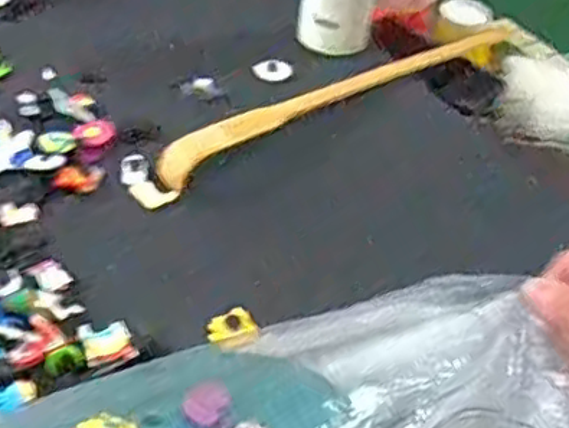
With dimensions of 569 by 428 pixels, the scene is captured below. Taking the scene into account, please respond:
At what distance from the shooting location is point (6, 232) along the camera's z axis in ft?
1.86

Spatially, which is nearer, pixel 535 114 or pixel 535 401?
pixel 535 401

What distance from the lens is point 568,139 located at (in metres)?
0.90

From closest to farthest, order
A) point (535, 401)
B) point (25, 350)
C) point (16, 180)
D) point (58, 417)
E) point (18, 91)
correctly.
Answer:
point (58, 417)
point (535, 401)
point (25, 350)
point (16, 180)
point (18, 91)

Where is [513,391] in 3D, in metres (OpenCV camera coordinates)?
(0.106, 0.082, 0.392)

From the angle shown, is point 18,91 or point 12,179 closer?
point 12,179

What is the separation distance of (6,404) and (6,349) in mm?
35

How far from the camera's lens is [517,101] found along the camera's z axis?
0.91m

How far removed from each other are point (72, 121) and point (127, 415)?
363mm

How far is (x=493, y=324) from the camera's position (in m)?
0.41

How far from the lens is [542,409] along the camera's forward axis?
15.31 inches

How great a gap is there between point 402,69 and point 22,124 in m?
0.33

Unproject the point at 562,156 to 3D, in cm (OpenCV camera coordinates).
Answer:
(29.7, -6.2, 89.5)

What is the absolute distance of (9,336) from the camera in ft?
1.62

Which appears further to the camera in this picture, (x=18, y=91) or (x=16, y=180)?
(x=18, y=91)

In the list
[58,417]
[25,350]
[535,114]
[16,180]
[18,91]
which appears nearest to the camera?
[58,417]

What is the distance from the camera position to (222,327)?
1.730ft

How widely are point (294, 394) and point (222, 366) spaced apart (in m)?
0.04

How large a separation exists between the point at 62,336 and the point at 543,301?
273 millimetres

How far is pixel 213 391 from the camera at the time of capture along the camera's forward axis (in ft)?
1.21

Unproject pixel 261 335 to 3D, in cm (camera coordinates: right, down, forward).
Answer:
(-1.4, 7.4, 51.9)

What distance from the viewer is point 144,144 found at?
0.66 meters
